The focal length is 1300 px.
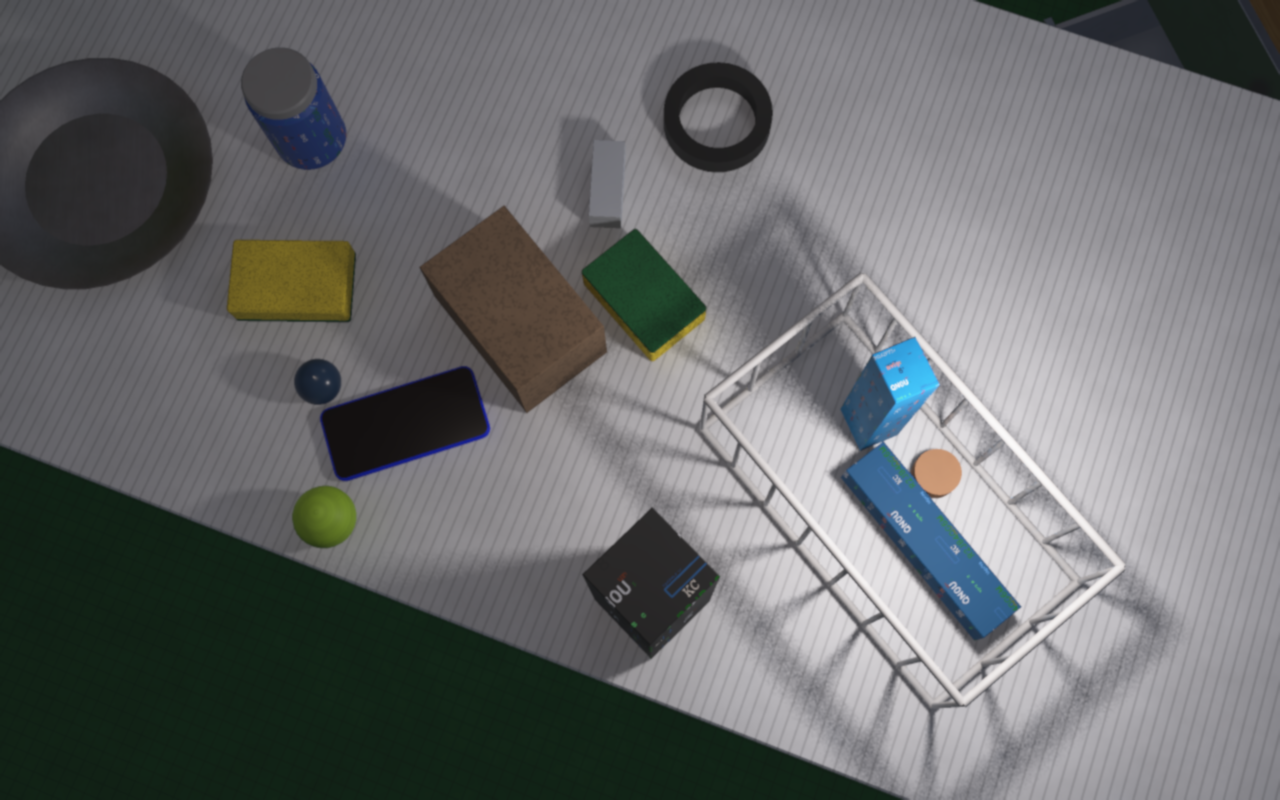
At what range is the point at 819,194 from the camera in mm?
1278

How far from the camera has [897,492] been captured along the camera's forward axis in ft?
3.83

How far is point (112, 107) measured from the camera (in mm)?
1304

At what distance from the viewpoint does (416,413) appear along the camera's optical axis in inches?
48.08

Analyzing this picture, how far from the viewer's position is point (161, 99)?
1.29m

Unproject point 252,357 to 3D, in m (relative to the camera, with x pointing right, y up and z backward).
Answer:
(-0.370, 0.041, -1.245)

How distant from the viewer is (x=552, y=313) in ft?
3.81

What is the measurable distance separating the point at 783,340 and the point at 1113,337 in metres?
0.35

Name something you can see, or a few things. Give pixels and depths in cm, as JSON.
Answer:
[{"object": "box", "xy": [515, 308], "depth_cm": 116.4}]

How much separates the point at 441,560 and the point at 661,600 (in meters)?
0.30

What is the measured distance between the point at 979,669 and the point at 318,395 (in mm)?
646

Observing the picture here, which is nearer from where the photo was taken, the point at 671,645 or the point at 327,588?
the point at 671,645

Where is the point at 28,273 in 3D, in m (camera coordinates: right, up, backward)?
(-0.585, 0.121, -1.246)

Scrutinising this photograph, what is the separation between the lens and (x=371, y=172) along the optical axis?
1290 millimetres

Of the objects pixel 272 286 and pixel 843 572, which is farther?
pixel 272 286

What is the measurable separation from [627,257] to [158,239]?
1.493 feet

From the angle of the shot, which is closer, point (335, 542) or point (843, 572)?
point (843, 572)

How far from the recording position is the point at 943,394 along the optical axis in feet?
4.03
